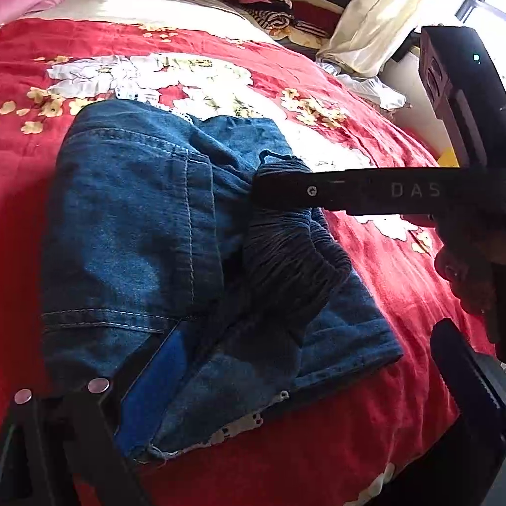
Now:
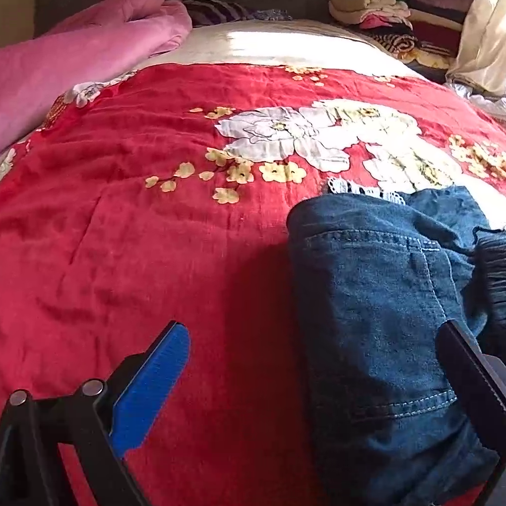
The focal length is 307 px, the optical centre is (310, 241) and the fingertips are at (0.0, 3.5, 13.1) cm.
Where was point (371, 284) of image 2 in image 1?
[117, 179]
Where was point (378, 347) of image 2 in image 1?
[102, 241]
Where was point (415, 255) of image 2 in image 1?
[176, 162]
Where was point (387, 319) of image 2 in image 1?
[121, 214]
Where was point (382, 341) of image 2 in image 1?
[109, 236]
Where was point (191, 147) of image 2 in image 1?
[17, 86]
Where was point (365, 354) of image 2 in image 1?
[86, 246]
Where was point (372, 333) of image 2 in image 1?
[100, 225]
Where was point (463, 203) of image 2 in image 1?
[264, 133]
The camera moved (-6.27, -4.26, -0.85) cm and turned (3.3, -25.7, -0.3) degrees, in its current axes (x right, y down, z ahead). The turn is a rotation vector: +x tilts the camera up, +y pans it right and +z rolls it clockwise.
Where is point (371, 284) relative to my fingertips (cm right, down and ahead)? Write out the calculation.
Match in image 1: (117, 179)
Lens distortion: too large to triangulate
Estimated depth ≈ 14.9 cm
Right of the camera = (x - centre x) × depth / focal length = (371 - 310) × 14.9 / 307 = 3.0 cm
Down from the camera = (y - centre y) × depth / focal length = (284 - 241) × 14.9 / 307 = 2.1 cm
Offset = (right, down, depth) - fingertips = (3.0, 2.1, 14.9) - (0.0, 3.5, 13.1) = (3.0, -1.4, 1.8) cm
Between the fingers? no
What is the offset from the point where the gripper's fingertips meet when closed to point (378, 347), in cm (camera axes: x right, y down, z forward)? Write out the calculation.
Match in image 1: (102, 241)
Lens distortion: too large to triangulate
Estimated depth ≈ 12.8 cm
Right of the camera ≈ 3.0 cm
Down from the camera ≈ 4.7 cm
Offset = (right, down, depth) - fingertips = (3.0, 4.7, 12.8) - (0.0, 3.5, 13.1) = (3.0, 1.2, -0.3) cm
Between the fingers? maybe
